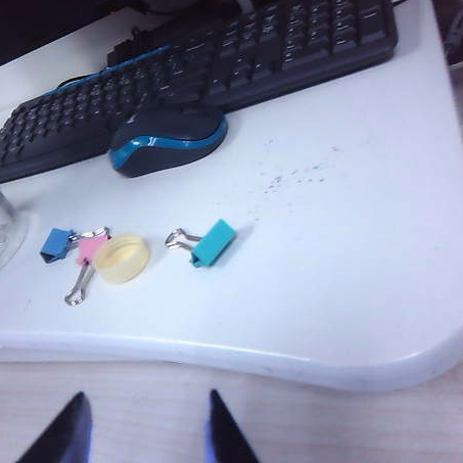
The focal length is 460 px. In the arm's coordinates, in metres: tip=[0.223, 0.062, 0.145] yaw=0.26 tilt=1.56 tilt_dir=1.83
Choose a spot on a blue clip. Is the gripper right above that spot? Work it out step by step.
Blue clip: at (60, 240)
Going straight down, the gripper lands: below the image
Offset right in the image ≈ -0.129 m
Offset up in the image ≈ 0.209 m
Image right, in the arm's axes = (cos(yaw), sin(yaw)) = (cos(0.26), sin(0.26)) = (0.966, 0.257)
Image up, in the arm's axes = (-sin(yaw), cos(yaw)) = (-0.257, 0.966)
Move = offset right * image right + offset up * image up = -0.129 * (0.966, 0.257) + 0.209 * (-0.257, 0.966) = (-0.178, 0.169) m
New position = tip + move = (0.223, 0.062) + (-0.178, 0.169) = (0.045, 0.231) m
Length of the move = sqrt((-0.178)^2 + 0.169^2) = 0.245 m
Lined up (within 0.02 m)? 0.245 >= 0.02, so no
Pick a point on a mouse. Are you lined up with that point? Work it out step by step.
Mouse: at (165, 136)
Going straight down, the gripper lands: below the image
Offset right in the image ≈ -0.036 m
Offset up in the image ≈ 0.256 m
Image right, in the arm's axes = (cos(yaw), sin(yaw)) = (cos(0.26), sin(0.26)) = (0.966, 0.257)
Image up, in the arm's axes = (-sin(yaw), cos(yaw)) = (-0.257, 0.966)
Move = offset right * image right + offset up * image up = -0.036 * (0.966, 0.257) + 0.256 * (-0.257, 0.966) = (-0.101, 0.238) m
New position = tip + move = (0.223, 0.062) + (-0.101, 0.238) = (0.122, 0.300) m
Length of the move = sqrt((-0.101)^2 + 0.238^2) = 0.259 m
Lined up (within 0.02 m)? 0.259 >= 0.02, so no
